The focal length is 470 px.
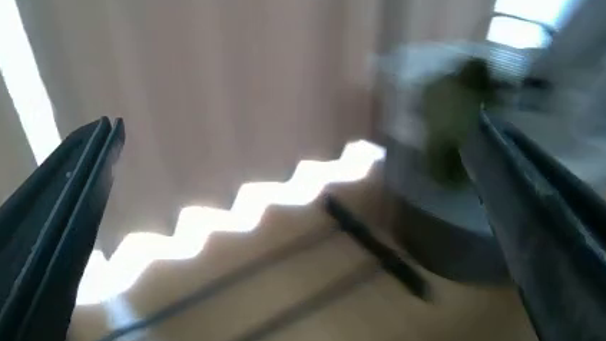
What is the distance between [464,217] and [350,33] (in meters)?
0.55

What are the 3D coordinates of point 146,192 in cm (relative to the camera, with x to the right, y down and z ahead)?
(-38.0, 5.2, 112.2)

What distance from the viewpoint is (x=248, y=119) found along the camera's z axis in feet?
3.94

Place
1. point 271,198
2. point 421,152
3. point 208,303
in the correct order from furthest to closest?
point 271,198
point 208,303
point 421,152

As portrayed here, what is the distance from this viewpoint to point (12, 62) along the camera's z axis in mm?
763

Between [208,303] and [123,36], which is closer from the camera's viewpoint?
[123,36]

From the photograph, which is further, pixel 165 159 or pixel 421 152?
pixel 165 159

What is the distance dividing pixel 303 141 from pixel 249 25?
0.41 meters

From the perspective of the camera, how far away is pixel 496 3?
1.51 m

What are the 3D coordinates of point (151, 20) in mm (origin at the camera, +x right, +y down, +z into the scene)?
(-304, -302, 909)

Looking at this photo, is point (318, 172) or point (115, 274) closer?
point (115, 274)

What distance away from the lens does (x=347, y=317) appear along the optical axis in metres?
1.05

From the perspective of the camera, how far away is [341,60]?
1.27 meters

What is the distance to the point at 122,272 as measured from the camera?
1.13 m

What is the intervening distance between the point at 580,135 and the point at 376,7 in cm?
59.2

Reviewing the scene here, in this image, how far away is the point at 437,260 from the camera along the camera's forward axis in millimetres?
1123

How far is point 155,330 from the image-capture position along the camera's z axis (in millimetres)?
1019

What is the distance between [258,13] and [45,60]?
1.513ft

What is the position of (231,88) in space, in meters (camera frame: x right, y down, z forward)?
(-0.172, -0.201, 1.116)

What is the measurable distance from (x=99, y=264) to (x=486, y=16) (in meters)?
1.35

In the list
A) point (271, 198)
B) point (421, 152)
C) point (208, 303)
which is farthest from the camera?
point (271, 198)

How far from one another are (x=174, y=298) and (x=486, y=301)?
696 millimetres

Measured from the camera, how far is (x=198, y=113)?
1.08 meters
